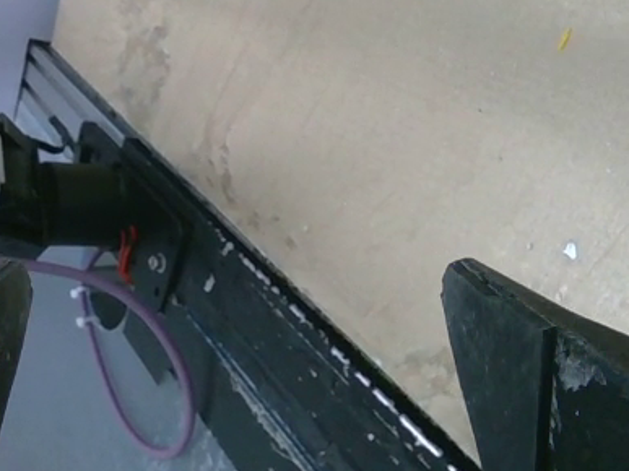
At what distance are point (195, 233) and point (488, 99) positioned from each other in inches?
9.07

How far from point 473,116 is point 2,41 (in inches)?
22.91

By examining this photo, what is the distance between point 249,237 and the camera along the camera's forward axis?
1.379ft

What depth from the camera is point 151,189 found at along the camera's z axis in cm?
49.4

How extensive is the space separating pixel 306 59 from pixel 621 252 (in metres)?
0.20

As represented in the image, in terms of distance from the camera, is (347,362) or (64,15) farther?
(64,15)

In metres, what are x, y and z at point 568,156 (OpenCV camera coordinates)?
(0.093, -0.029, 0.267)

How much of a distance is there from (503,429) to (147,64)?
461 millimetres

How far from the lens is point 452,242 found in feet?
1.01

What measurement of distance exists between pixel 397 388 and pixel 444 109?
12.8cm

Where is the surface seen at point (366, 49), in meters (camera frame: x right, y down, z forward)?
(0.025, -0.092, 0.346)

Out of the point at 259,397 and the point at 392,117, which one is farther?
the point at 259,397

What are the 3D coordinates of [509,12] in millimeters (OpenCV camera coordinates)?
(77, -90, 285)

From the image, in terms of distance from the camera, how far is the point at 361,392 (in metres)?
0.34

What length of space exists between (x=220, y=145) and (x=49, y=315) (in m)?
0.31

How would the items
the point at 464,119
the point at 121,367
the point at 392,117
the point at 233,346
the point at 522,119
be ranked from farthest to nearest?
the point at 121,367 > the point at 233,346 > the point at 392,117 > the point at 464,119 > the point at 522,119

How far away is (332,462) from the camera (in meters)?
0.36

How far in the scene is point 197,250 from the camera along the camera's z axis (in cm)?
45.6

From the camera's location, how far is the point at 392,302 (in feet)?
1.09

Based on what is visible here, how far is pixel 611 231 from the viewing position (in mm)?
255

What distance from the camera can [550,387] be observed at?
0.344ft

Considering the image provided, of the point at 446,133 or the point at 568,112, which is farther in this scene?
the point at 446,133

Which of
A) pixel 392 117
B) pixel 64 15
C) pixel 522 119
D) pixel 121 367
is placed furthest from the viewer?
pixel 64 15
